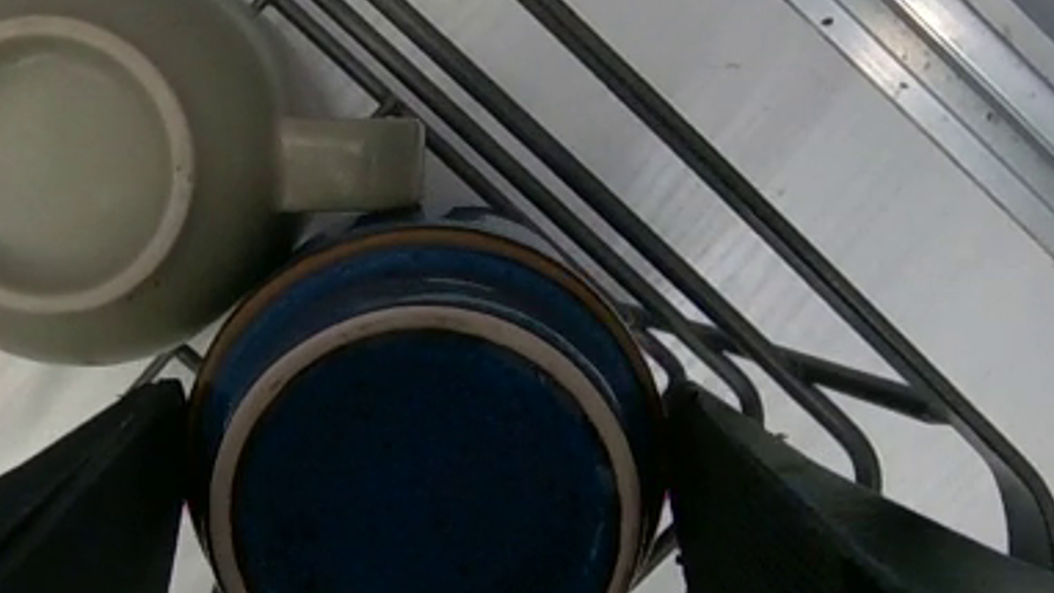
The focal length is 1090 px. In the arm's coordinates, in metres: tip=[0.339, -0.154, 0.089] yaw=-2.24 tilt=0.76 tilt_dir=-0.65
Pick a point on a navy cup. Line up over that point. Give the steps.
Navy cup: pixel (423, 525)
Spot straight below the gripper: (420, 382)
Gap right in the picture ~ 0.002 m
Gap up in the picture ~ -0.010 m
Picture right, in the arm's axes = (cos(yaw), sin(yaw)) = (cos(-2.24), sin(-2.24)) = (-0.620, -0.784)
Picture up, in the arm's axes = (-sin(yaw), cos(yaw)) = (0.784, -0.620)
Move = gap right * picture right + gap up * picture up = 0.002 * (-0.620, -0.784) + (-0.010) * (0.784, -0.620) = (-0.009, 0.005) m
New position = tip + move = (0.339, -0.154) + (-0.009, 0.005) = (0.330, -0.149) m
Length of the move = sqrt((-0.009)**2 + 0.005**2) = 0.010 m
Already lined up (within 0.02 m)? 0.010 < 0.02, so yes
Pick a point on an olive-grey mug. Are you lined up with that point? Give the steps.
Olive-grey mug: pixel (64, 166)
Spot straight below the gripper: (420, 382)
Gap right in the picture ~ -0.046 m
Gap up in the picture ~ 0.030 m
Picture right, in the arm's axes = (cos(yaw), sin(yaw)) = (cos(-2.24), sin(-2.24)) = (-0.620, -0.784)
Picture up, in the arm's axes = (-sin(yaw), cos(yaw)) = (0.784, -0.620)
Move = gap right * picture right + gap up * picture up = -0.046 * (-0.620, -0.784) + 0.030 * (0.784, -0.620) = (0.052, 0.017) m
New position = tip + move = (0.339, -0.154) + (0.052, 0.017) = (0.391, -0.137) m
Length of the move = sqrt(0.052**2 + 0.017**2) = 0.055 m
Lined up (within 0.02 m)? 0.055 >= 0.02, so no
